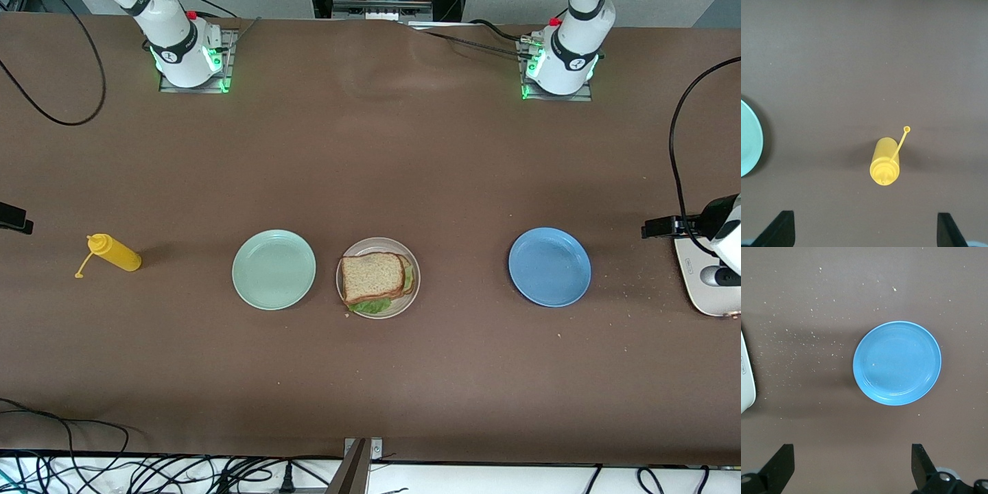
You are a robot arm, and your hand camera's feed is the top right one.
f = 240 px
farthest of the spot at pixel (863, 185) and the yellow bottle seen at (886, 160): spot at pixel (863, 185)
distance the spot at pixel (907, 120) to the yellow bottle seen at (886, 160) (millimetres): 150
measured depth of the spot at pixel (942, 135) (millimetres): 505
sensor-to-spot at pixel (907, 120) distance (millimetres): 508
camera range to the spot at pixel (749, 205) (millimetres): 586
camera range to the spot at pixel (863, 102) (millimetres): 513
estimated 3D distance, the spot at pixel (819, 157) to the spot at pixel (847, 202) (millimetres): 123
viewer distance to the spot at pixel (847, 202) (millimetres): 558
